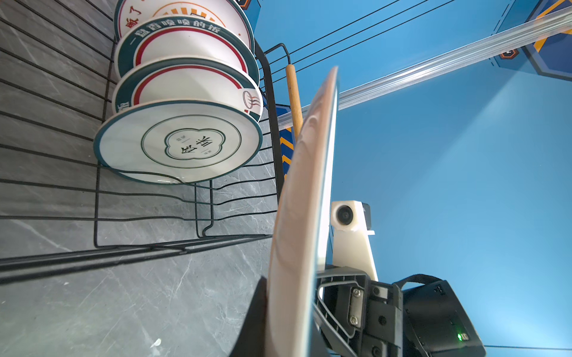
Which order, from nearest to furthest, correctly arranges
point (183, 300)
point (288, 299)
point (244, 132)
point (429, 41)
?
point (288, 299) → point (244, 132) → point (183, 300) → point (429, 41)

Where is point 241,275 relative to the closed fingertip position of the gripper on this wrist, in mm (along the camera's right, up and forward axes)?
(-79, -150, 334)

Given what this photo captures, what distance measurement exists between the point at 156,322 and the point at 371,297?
262 millimetres

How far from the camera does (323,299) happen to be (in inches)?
7.46

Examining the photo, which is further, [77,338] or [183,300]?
[183,300]

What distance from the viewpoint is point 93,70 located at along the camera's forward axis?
0.816ft

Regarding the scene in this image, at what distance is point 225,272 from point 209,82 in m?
0.319

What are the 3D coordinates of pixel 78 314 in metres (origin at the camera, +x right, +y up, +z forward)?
(-0.192, -0.126, 0.193)

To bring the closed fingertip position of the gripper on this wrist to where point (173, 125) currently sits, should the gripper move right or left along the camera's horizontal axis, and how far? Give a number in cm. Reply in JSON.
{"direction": "left", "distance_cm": 11.2}

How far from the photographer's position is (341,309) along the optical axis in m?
0.183

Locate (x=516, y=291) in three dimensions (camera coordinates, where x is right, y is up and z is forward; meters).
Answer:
(0.586, -0.267, 0.494)

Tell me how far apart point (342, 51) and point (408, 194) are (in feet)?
1.543

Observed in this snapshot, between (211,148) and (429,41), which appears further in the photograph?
(429,41)

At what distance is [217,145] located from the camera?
27.5 cm

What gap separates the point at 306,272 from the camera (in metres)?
0.063

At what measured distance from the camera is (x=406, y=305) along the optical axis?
218mm

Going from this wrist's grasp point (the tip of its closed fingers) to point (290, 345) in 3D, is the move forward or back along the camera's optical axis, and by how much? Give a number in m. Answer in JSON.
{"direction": "back", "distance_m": 0.038}

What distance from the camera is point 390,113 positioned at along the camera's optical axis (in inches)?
28.60

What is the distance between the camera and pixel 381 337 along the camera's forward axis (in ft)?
0.557

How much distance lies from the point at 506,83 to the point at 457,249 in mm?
495

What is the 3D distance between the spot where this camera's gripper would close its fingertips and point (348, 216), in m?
0.161

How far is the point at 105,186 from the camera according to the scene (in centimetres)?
23.4

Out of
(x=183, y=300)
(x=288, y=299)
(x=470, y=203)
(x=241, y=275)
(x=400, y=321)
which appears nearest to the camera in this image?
(x=288, y=299)

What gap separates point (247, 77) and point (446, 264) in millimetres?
694

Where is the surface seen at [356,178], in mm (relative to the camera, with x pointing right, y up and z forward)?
(279, -9, 722)

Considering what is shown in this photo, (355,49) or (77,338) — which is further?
(355,49)

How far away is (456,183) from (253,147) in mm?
648
